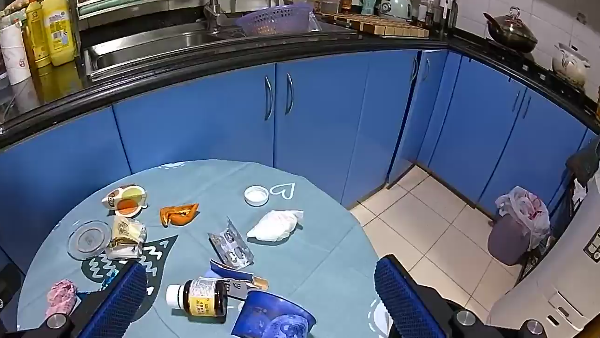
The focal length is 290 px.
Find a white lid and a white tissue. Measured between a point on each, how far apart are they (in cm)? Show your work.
White lid: at (174, 289), depth ≈ 30.9 cm
White tissue: at (274, 226), depth ≈ 40.4 cm
Offset across the image ≈ 13.7 cm
Depth offset = 40.4 − 30.9 = 9.5 cm
Straight-line distance = √(offset across the image² + depth offset²) = √(13.7² + 9.5²) = 16.7 cm
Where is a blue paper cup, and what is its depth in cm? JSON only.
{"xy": [274, 325], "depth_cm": 24.0}
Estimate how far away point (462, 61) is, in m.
1.047
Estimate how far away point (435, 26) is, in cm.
129.2
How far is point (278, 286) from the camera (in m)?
0.352
